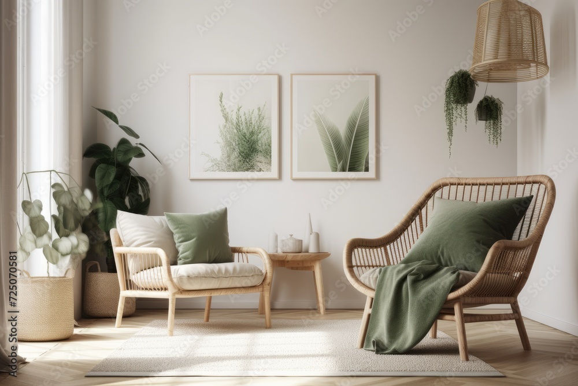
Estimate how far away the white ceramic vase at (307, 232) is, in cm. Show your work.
Edges: (310, 213), (303, 251)
Real size ≈ 32.5 cm
Apparent size = √((310 - 303)² + (251 - 213)²) = 39 px
Focal length ≈ 510 px
Distance from the camera = focal length · real size / apparent size = 510 · 32.5 / 39 = 425.0 cm
